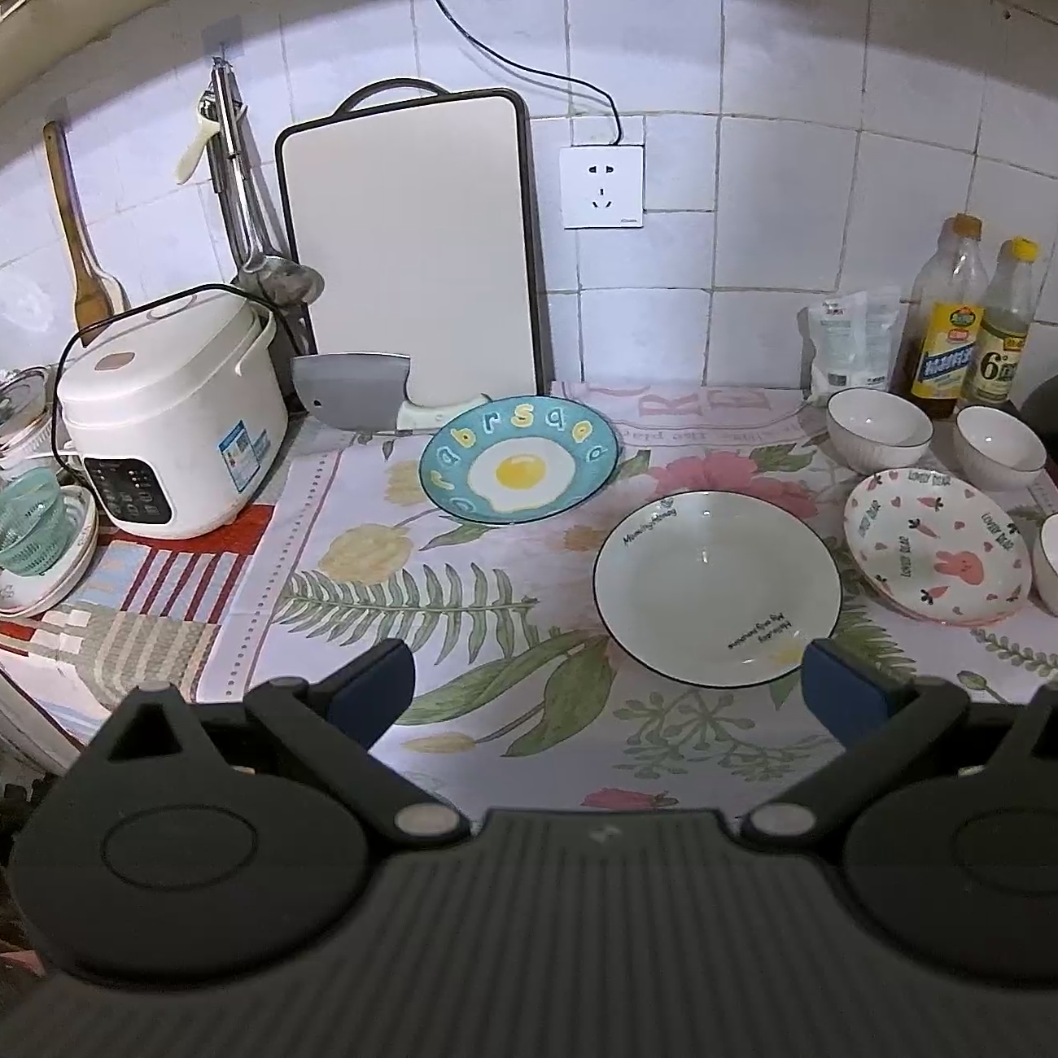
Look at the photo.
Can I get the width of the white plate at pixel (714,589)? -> The white plate at pixel (714,589): about 19.9 centimetres.
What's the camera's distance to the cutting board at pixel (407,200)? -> It's 54.2 centimetres away.
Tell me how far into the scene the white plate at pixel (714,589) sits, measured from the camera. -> Roughly 49.5 centimetres from the viewpoint.
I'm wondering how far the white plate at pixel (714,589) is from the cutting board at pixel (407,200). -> It's about 47.9 centimetres.
